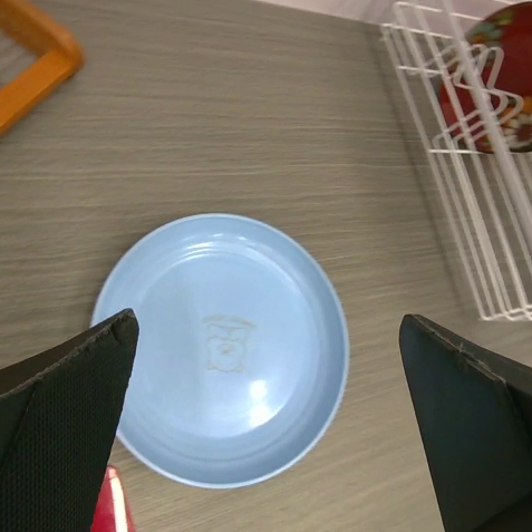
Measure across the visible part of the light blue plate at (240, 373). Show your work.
Physical span ≈ 19.6 cm
Opposite edges: (195, 216), (255, 482)
Span in pixels = √((255 − 195)² + (482 − 216)²) = 273 px
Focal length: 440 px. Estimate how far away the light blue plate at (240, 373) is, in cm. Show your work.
Distance from the camera = focal length × physical span ÷ span in pixels = 440 × 19.6 ÷ 273 = 31.6 cm
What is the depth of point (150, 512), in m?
0.290
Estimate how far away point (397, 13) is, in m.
0.536
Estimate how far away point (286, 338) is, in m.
0.361
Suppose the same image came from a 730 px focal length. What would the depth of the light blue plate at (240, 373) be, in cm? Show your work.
Distance from the camera = focal length × physical span ÷ span in pixels = 730 × 19.6 ÷ 273 = 52.4 cm
